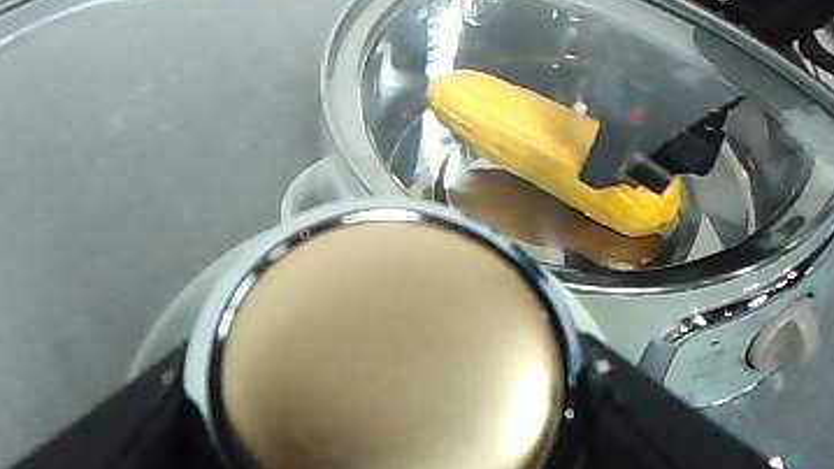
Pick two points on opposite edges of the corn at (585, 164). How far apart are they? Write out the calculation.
True span ≈ 12.5 cm
Edges: (434, 79), (674, 215)
Span in pixels = √((674 − 434)² + (215 − 79)²) = 276 px
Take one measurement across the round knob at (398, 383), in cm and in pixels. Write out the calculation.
True span ≈ 3.5 cm
Edges: (224, 411), (561, 357)
Span in pixels = √((561 − 224)² + (411 − 357)²) = 341 px
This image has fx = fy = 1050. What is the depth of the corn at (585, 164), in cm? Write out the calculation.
Depth = focal length × true span ÷ span in pixels = 1050 × 12.5 ÷ 276 = 47.6 cm
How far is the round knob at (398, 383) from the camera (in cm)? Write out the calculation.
Depth = focal length × true span ÷ span in pixels = 1050 × 3.5 ÷ 341 = 10.8 cm
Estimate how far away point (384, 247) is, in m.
0.115
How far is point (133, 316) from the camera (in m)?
0.559
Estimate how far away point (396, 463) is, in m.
0.100
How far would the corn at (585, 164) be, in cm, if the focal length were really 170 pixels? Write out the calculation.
Depth = focal length × true span ÷ span in pixels = 170 × 12.5 ÷ 276 = 7.7 cm
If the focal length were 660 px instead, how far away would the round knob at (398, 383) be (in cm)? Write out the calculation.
Depth = focal length × true span ÷ span in pixels = 660 × 3.5 ÷ 341 = 6.8 cm
